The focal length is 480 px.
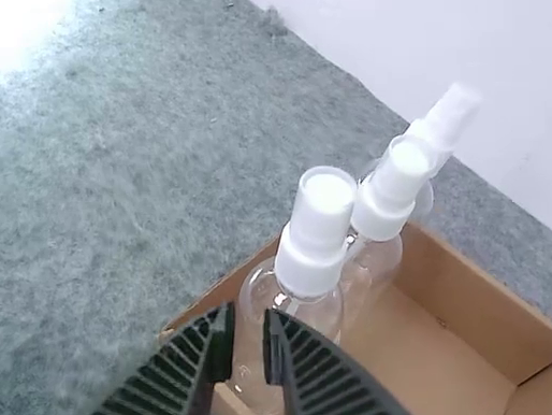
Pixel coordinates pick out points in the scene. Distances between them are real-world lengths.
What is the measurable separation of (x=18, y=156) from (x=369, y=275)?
0.236m

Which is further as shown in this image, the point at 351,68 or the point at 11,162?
the point at 351,68

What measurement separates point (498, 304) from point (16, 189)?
28.9 cm

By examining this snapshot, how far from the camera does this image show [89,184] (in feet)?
1.017

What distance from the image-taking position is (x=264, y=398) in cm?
22.9

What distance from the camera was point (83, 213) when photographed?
0.295m

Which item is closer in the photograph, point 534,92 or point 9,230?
point 9,230

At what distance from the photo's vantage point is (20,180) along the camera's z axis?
300mm

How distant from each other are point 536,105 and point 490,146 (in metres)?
0.049

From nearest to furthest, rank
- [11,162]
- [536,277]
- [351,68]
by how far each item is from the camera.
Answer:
1. [11,162]
2. [536,277]
3. [351,68]

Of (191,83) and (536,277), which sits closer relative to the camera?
(536,277)

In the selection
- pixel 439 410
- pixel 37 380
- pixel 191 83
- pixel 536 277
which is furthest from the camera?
pixel 191 83

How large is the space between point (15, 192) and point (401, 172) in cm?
23.4

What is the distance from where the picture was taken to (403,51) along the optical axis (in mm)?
416

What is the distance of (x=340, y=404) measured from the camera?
0.291ft

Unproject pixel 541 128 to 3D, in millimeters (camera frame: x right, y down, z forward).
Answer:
(199, -59, 364)

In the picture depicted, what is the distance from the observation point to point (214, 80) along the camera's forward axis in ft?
1.344

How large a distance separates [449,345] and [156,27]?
0.355 m

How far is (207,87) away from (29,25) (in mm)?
150

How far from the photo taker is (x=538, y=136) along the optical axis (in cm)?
36.8

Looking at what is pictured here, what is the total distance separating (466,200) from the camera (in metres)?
0.390

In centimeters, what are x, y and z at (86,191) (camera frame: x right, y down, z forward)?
(-11.9, -1.0, 30.5)

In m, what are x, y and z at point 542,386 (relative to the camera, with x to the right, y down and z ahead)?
(0.143, 0.096, 0.256)
